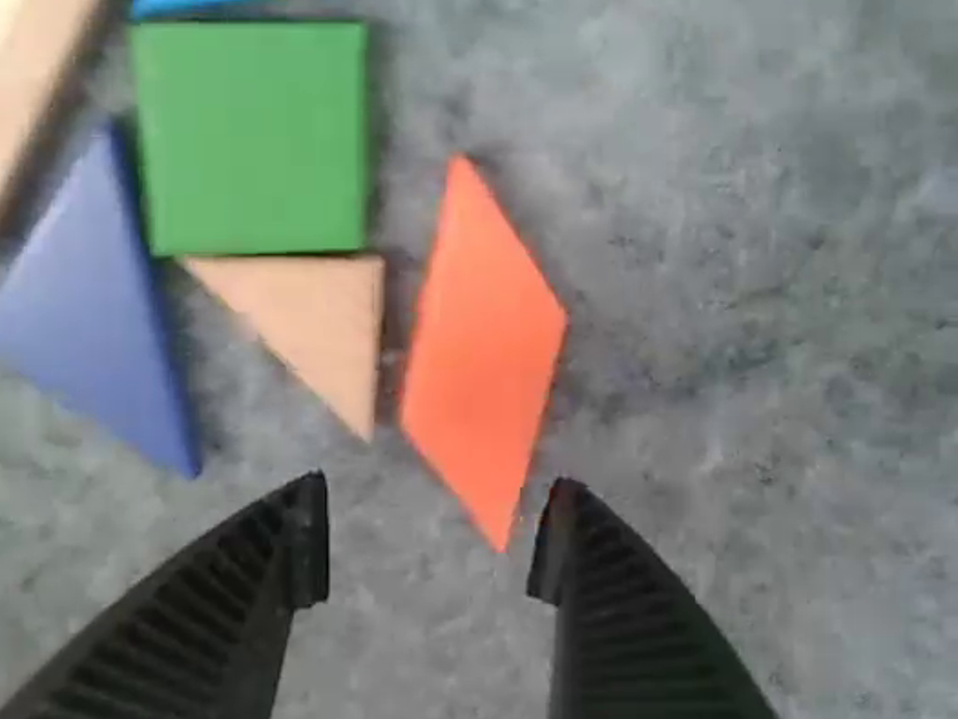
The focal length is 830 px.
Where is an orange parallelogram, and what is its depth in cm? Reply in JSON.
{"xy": [479, 373], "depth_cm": 14.6}
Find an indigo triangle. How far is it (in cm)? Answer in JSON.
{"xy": [92, 325], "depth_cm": 14.4}
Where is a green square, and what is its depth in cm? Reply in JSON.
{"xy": [249, 134], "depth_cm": 13.3}
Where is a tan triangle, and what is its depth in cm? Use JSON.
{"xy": [311, 325], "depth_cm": 14.6}
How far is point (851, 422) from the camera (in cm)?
16.3
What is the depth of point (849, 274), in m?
0.151
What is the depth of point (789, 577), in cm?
17.8
